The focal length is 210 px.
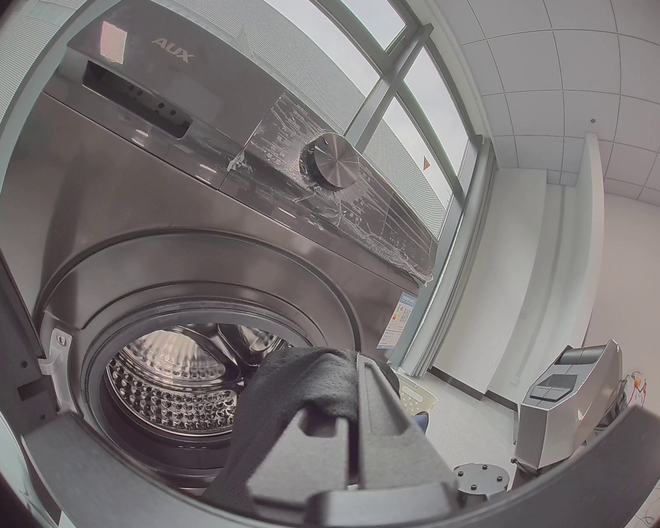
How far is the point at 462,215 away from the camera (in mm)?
1859

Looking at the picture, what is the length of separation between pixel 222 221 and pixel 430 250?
0.340 metres

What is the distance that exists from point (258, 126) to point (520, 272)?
8.500 feet

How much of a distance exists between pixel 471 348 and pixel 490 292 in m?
0.642

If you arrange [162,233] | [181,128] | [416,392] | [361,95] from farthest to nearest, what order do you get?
[361,95], [416,392], [162,233], [181,128]

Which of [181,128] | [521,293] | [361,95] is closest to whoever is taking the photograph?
[181,128]

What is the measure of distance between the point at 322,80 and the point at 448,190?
5.154 feet

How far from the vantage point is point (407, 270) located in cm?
32.8

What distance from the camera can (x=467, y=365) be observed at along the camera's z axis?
1.774 metres

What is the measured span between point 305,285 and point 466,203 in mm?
2295

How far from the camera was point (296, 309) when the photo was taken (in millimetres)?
244

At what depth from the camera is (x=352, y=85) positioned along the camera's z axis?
0.971m

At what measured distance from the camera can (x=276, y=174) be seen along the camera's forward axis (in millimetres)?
172

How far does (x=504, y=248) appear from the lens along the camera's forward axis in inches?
72.44

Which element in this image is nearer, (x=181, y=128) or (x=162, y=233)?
(x=181, y=128)

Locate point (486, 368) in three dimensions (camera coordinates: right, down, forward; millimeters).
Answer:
(1577, 1108, 1634)

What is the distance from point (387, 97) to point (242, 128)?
4.137ft

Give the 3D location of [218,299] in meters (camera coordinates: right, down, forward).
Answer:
(-0.108, 0.035, 0.187)

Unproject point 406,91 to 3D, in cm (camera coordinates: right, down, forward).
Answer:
(51.4, -119.5, 107.6)

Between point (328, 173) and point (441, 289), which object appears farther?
point (441, 289)

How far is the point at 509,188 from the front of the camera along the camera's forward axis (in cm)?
191.0

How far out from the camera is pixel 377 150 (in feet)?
3.693

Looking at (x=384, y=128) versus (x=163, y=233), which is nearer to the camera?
(x=163, y=233)
